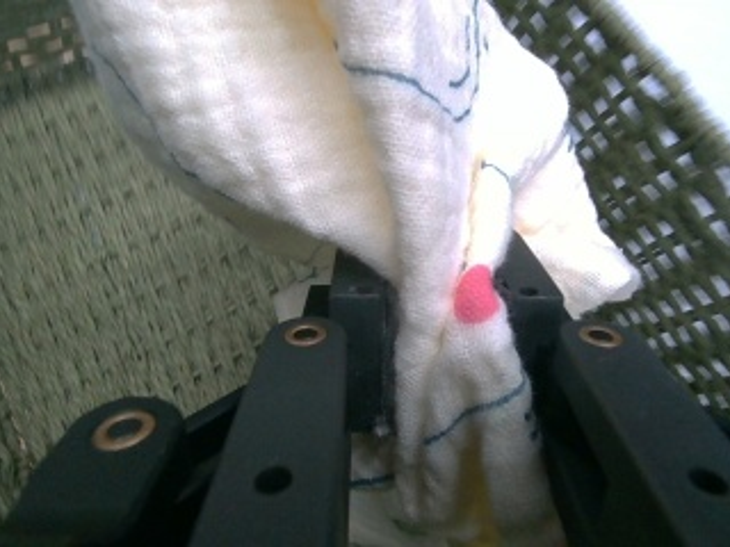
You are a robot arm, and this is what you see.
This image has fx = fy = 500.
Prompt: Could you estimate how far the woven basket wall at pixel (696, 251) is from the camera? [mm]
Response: 166 millimetres

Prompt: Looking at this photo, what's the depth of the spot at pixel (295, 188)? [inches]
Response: 3.4 inches

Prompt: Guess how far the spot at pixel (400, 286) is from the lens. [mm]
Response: 86 millimetres

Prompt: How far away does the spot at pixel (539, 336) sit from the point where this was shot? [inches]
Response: 3.2 inches

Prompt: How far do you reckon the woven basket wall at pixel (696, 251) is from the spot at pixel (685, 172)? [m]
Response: 0.029 metres

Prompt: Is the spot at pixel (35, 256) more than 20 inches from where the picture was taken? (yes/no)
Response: No

